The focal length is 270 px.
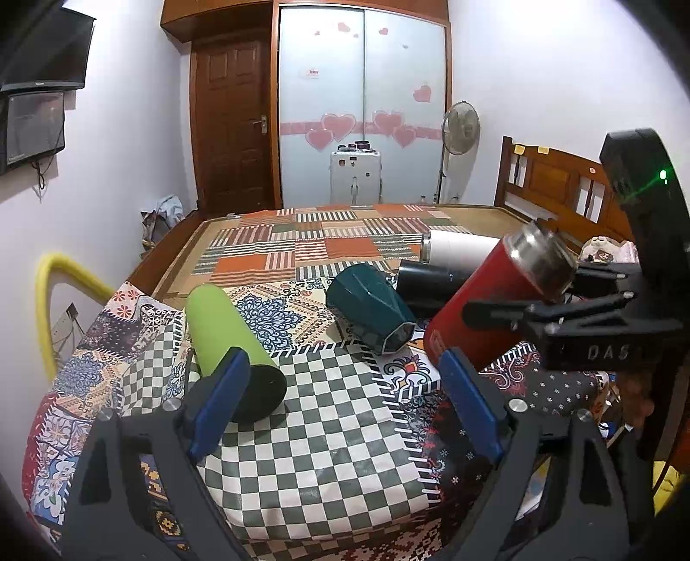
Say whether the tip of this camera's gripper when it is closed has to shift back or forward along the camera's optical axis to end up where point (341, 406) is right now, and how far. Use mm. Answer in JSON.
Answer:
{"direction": "forward", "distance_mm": 84}

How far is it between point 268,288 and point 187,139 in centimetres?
269.9

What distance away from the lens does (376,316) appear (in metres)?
0.250

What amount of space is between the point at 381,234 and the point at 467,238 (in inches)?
28.83

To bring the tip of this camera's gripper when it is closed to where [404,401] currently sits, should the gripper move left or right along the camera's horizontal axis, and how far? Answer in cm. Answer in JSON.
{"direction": "right", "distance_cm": 5.3}

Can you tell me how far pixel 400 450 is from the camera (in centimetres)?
17.3

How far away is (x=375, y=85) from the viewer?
1.757 meters

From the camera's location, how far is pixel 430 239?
13.89 inches

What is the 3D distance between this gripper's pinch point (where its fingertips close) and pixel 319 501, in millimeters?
124

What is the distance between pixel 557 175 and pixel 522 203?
1.184 ft

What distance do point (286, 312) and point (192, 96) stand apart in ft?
9.296

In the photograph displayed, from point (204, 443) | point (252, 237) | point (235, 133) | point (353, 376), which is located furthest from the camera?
point (235, 133)

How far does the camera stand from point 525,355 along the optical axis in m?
0.251

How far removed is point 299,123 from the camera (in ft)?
6.032

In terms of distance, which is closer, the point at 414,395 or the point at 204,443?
the point at 204,443

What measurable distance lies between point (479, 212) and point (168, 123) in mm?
2654

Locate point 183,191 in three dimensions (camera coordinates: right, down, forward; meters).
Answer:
(-1.657, -0.874, 2.241)

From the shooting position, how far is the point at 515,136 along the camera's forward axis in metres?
1.309

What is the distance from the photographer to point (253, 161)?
2402 mm

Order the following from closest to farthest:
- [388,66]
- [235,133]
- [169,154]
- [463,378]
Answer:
[463,378] → [388,66] → [169,154] → [235,133]

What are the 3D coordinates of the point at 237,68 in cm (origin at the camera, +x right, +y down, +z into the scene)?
(-107.6, -207.6, 185.4)

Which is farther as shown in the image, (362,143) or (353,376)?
(362,143)

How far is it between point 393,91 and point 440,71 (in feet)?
1.756

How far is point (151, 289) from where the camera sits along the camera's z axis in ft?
2.166

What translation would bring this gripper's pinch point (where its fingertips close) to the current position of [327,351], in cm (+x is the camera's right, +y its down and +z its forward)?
(-1.9, 4.5, 14.7)

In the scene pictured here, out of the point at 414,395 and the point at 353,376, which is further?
the point at 353,376

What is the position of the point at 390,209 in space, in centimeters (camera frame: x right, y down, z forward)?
(24.2, -36.9, 138.8)
